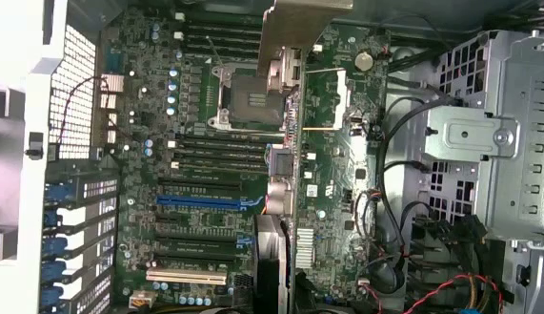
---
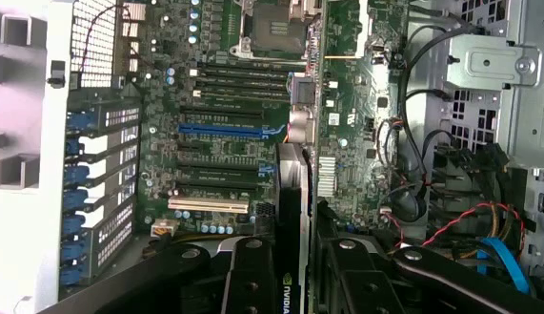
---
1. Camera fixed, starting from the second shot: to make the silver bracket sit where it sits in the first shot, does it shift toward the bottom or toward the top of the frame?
toward the bottom
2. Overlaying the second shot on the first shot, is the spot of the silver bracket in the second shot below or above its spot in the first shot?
above
